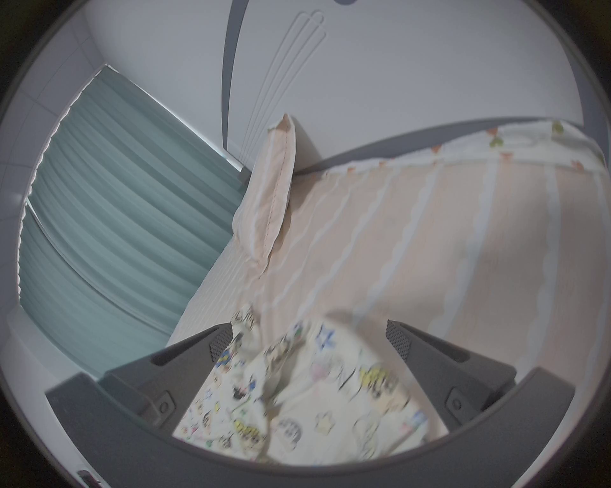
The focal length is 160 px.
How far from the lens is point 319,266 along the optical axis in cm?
26.2

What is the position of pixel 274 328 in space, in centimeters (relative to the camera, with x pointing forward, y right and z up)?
(25.1, -5.1, -13.8)

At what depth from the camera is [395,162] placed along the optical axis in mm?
263

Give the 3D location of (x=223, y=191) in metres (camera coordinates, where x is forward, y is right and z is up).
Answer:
(1.414, -0.768, 0.501)

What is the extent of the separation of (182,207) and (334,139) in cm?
143.6

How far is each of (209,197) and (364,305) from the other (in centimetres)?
158.8

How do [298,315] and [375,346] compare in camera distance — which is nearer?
[375,346]

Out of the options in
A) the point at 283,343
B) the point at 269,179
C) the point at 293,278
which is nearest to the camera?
the point at 283,343

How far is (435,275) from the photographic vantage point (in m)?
0.131

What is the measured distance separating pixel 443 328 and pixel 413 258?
0.078 m

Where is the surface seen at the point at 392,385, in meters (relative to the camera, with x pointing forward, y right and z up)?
(0.086, 0.062, -0.099)

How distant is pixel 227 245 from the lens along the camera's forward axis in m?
1.054

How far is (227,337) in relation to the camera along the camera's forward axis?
84 mm

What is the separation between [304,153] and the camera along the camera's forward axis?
510mm

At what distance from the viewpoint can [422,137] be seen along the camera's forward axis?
22.7 centimetres

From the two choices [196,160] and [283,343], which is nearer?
[283,343]

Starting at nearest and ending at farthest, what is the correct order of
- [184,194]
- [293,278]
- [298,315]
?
1. [298,315]
2. [293,278]
3. [184,194]

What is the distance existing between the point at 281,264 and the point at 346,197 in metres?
0.198

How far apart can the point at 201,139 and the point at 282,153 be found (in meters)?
1.349

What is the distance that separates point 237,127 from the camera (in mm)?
623

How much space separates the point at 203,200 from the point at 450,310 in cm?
166.6

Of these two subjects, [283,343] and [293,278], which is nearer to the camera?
[283,343]

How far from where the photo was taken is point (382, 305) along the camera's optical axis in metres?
0.156
